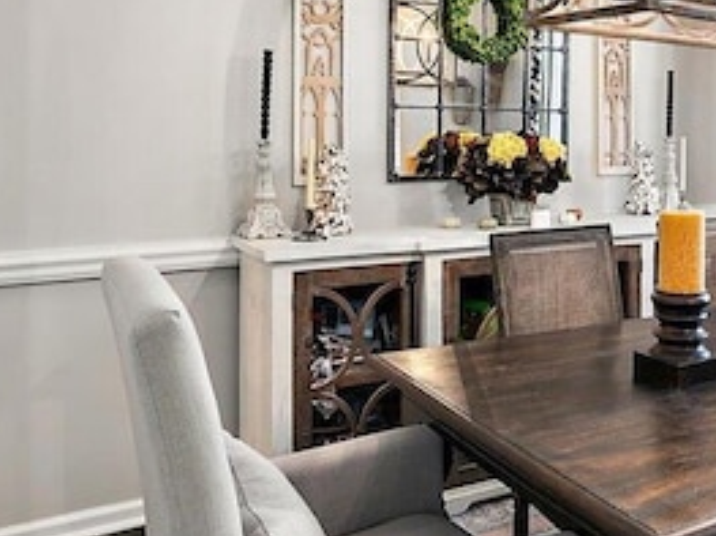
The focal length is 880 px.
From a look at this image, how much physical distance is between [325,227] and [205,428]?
1867mm

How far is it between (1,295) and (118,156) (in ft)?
1.82

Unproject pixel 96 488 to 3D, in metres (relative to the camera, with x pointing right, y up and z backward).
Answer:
(-0.83, -0.71, -3.32)

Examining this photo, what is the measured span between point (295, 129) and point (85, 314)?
93 centimetres

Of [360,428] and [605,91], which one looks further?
[605,91]

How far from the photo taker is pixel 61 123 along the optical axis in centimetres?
312

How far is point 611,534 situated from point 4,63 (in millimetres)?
2461

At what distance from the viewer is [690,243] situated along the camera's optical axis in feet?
6.72

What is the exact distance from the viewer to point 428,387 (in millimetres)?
2105

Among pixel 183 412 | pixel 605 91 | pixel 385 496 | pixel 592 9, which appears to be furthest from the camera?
pixel 605 91

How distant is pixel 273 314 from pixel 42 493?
942 mm

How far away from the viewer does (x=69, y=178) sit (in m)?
3.16

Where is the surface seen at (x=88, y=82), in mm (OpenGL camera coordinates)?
(-867, 627, -3123)

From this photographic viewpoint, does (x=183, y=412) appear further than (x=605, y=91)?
No

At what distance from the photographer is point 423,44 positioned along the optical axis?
137 inches

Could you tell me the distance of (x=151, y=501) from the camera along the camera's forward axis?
1655 mm

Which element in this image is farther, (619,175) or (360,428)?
(619,175)

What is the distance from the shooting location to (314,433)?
3158 mm

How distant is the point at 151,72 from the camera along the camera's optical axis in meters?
3.18

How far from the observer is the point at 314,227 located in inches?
129

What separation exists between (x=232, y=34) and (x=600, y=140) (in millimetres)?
1665

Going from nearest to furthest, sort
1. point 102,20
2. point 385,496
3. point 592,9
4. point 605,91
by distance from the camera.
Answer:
point 592,9 < point 385,496 < point 102,20 < point 605,91

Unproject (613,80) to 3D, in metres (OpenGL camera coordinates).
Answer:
(1.16, 0.85, -3.83)
